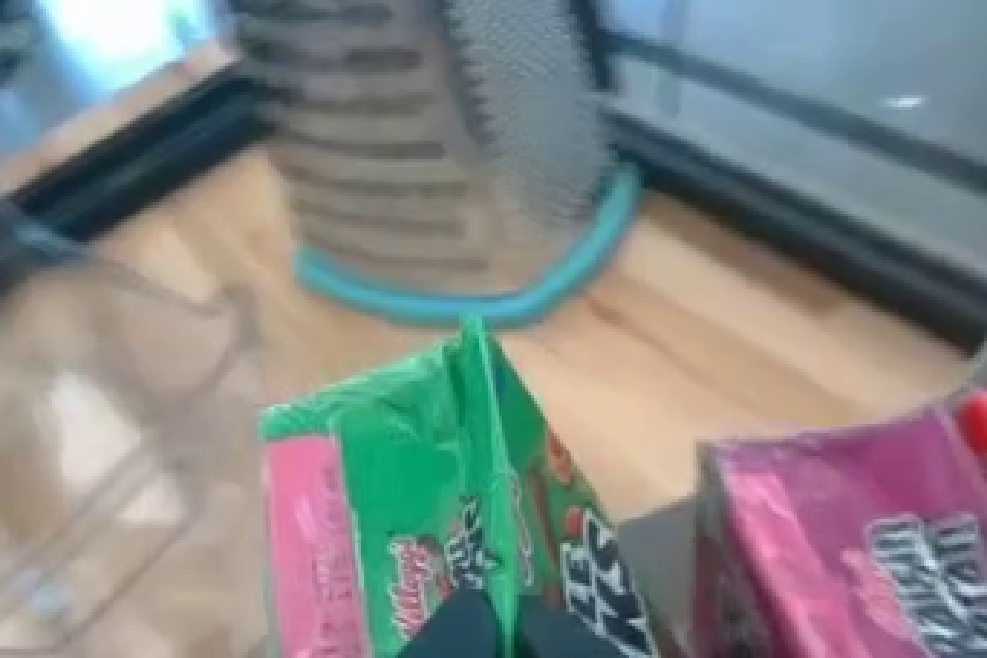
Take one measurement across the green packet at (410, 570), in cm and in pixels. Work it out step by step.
Real span ≈ 4.7 cm
Endpoints: (276, 628), (592, 493)
Apparent span = √((592 − 276)² + (628 − 493)²) = 344 px
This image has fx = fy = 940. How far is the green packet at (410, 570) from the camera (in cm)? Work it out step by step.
Depth = focal length × real span / apparent span = 940 × 4.7 / 344 = 12.8 cm
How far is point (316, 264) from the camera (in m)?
0.447
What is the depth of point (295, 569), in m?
0.123
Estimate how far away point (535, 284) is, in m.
0.390
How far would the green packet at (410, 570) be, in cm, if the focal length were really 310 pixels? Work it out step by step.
Depth = focal length × real span / apparent span = 310 × 4.7 / 344 = 4.2 cm
